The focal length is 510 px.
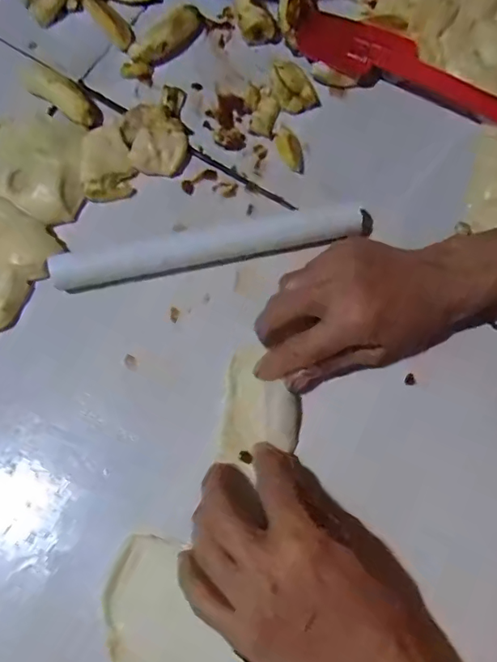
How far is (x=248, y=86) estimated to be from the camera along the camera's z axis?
433 mm

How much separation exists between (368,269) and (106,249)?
7.64 inches

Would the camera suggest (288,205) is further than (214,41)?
No

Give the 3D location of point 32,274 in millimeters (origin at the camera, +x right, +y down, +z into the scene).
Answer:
(-160, -42, 376)

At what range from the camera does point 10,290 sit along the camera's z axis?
0.37m

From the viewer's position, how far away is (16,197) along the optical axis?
0.38 meters

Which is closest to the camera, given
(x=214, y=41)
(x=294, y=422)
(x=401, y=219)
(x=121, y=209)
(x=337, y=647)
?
(x=337, y=647)

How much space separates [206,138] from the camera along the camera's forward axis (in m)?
0.42

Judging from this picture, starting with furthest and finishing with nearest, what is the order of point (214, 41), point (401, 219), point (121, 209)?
point (401, 219) → point (214, 41) → point (121, 209)

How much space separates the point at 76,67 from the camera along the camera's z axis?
44.5 cm

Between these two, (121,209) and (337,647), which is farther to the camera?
(121,209)

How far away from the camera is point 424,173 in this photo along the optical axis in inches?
22.84

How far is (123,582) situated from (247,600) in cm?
10.0

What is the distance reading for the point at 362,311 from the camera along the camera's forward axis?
30.9 cm

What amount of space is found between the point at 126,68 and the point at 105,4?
72mm

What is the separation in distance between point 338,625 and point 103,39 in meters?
0.49

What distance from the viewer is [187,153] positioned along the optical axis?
0.42m

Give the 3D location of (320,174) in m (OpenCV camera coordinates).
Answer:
(0.090, -0.197, 0.639)

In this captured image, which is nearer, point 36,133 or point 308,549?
point 308,549

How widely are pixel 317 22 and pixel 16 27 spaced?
26.7 cm

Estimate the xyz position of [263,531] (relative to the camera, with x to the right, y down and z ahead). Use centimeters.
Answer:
(0.8, 10.9, 27.6)

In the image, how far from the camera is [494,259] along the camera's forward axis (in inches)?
12.68

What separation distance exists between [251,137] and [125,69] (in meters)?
0.12
